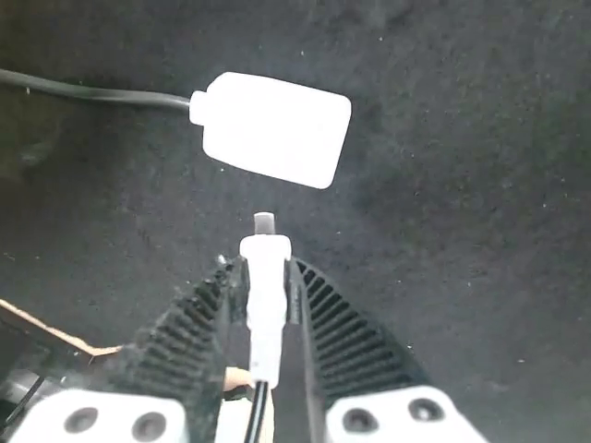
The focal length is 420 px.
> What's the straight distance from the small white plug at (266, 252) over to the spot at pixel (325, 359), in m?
I get 0.044m.
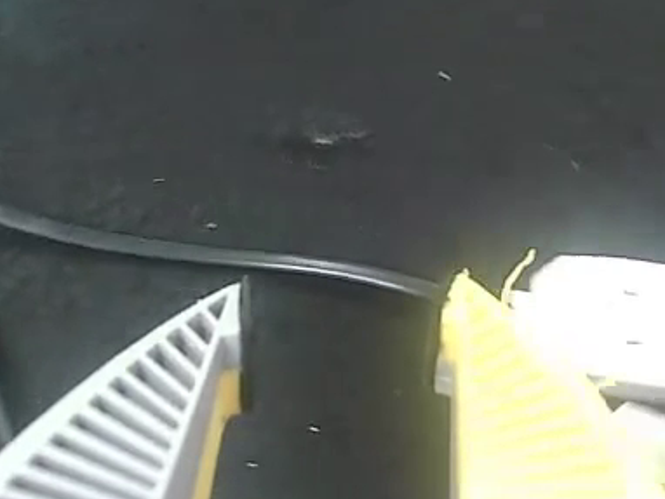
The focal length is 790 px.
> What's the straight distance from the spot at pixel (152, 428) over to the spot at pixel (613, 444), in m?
I get 0.055m.
